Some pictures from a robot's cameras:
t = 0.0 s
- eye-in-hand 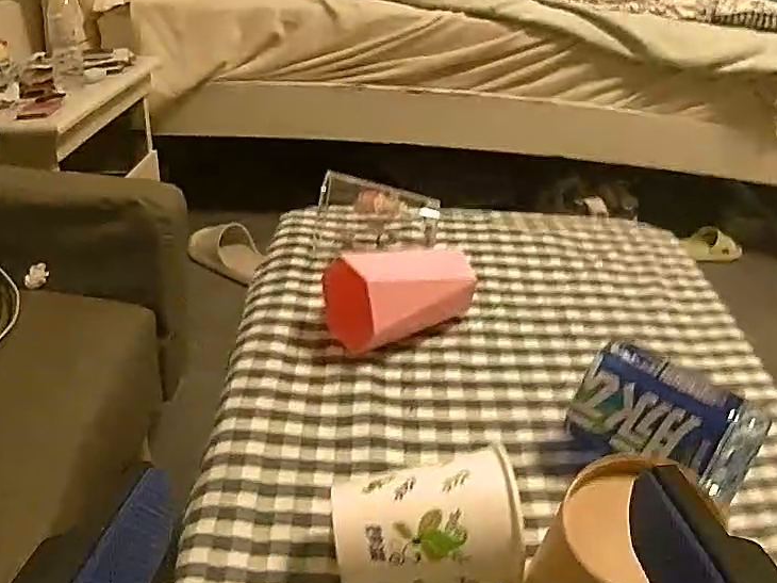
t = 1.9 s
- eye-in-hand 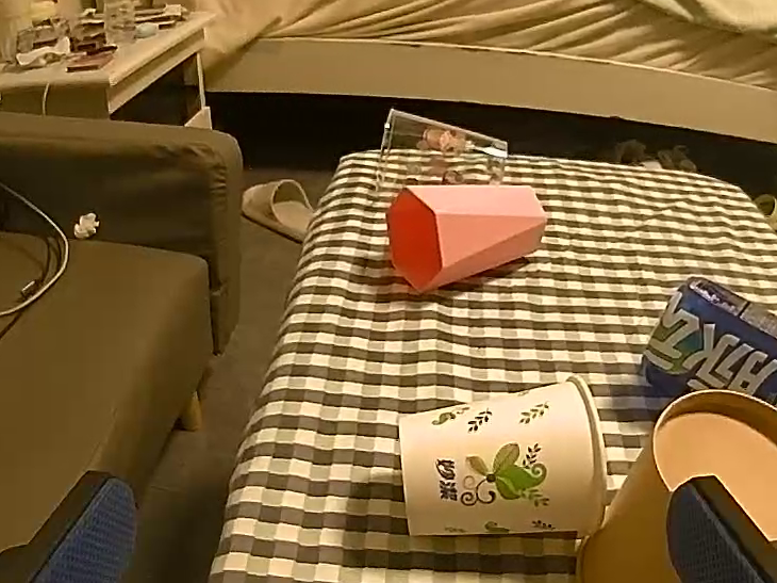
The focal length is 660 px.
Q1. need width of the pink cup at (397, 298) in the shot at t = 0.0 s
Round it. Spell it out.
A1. six centimetres

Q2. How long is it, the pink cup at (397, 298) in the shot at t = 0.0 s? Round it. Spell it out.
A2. eleven centimetres

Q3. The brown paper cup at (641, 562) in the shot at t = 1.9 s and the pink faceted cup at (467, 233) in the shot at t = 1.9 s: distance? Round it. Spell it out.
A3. twenty-four centimetres

